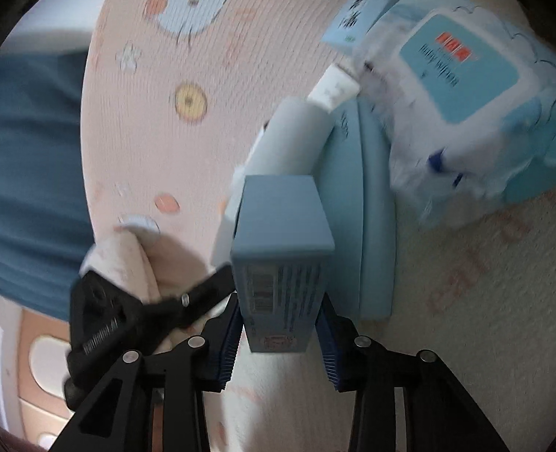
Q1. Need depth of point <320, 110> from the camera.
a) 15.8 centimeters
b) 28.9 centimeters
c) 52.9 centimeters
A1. a) 15.8 centimeters

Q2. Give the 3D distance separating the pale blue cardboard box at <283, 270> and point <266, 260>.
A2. 0.7 centimeters.

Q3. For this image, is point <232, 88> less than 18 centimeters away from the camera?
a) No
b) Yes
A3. a) No

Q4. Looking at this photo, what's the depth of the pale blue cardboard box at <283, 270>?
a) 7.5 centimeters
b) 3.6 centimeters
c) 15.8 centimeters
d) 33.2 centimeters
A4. a) 7.5 centimeters

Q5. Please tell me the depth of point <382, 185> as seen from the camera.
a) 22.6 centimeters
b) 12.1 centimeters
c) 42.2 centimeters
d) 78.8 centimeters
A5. b) 12.1 centimeters

